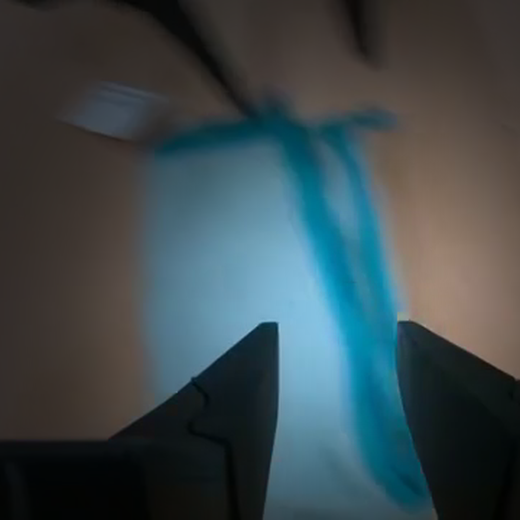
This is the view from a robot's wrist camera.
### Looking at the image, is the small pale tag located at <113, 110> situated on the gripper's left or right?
left

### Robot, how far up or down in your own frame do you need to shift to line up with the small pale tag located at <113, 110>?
up by 0.048 m

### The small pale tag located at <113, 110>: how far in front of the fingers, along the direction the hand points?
0.181 m

